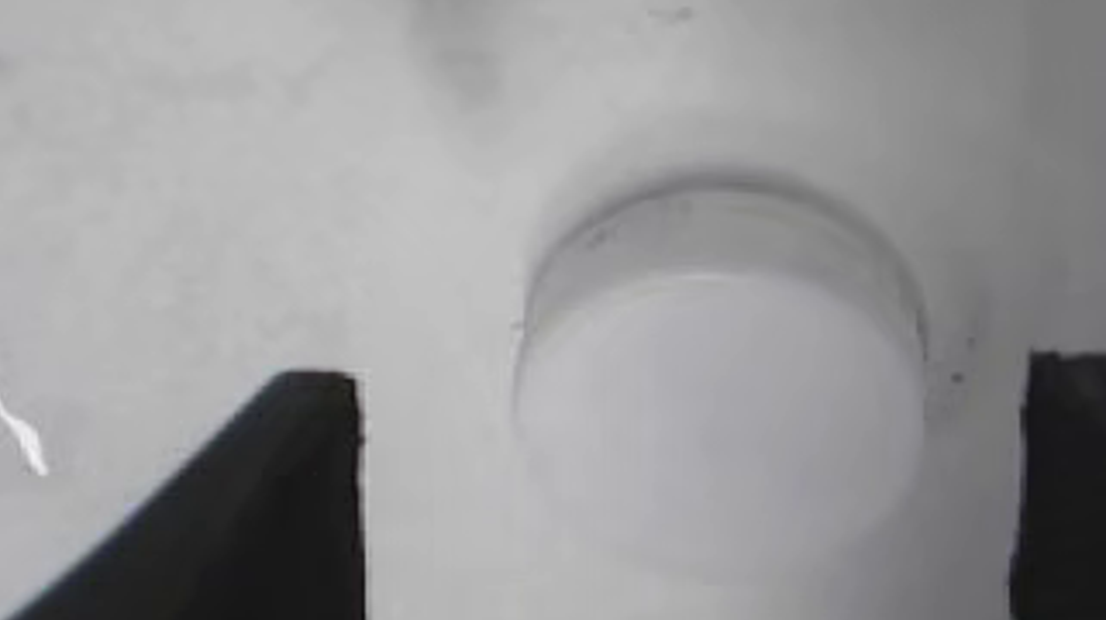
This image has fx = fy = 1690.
- Can you estimate how wide the cap actually is, in meters? Leave out the unit.
= 0.038
